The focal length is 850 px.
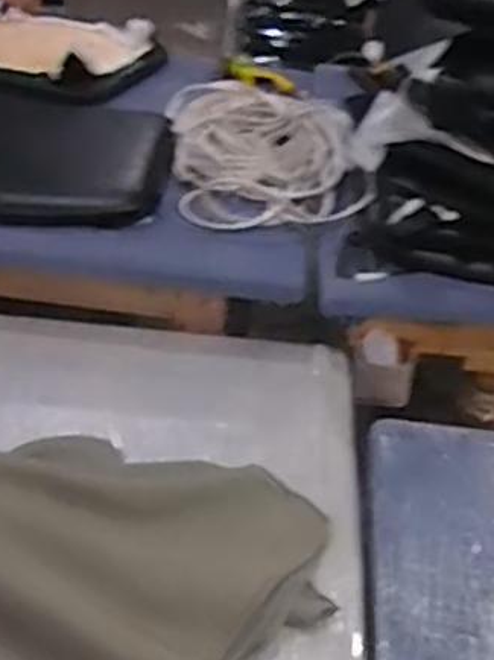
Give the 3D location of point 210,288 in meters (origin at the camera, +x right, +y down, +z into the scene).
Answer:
(-0.057, -0.069, 1.390)

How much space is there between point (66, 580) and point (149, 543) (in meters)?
0.103

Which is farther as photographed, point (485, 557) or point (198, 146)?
point (198, 146)

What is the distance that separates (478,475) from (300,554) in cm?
30.0

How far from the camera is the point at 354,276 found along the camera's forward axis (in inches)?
53.31

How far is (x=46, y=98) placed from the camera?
1783mm

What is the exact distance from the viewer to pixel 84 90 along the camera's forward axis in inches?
72.94

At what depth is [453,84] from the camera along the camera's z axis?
4.022 ft

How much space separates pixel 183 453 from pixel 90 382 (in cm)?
19.0

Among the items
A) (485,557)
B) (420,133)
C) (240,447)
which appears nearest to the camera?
(485,557)

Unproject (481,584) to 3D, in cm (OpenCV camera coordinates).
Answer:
(28.8, 31.1, 103.8)

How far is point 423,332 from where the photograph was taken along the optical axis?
1360mm

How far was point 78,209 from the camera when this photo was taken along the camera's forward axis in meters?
1.429

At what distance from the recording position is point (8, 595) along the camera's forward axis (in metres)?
0.980

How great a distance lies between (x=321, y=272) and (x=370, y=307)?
0.316 ft

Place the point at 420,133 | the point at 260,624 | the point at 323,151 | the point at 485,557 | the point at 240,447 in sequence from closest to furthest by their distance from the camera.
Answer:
the point at 260,624, the point at 485,557, the point at 240,447, the point at 420,133, the point at 323,151

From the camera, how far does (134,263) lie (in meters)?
1.399

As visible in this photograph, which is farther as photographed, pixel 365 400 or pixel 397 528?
pixel 365 400

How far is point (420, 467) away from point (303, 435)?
172 millimetres

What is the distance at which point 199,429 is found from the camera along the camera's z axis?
1.229 metres

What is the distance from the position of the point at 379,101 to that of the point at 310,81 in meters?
0.826

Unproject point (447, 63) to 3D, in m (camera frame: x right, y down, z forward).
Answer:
(0.301, -0.400, 1.244)

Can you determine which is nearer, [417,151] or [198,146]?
[417,151]
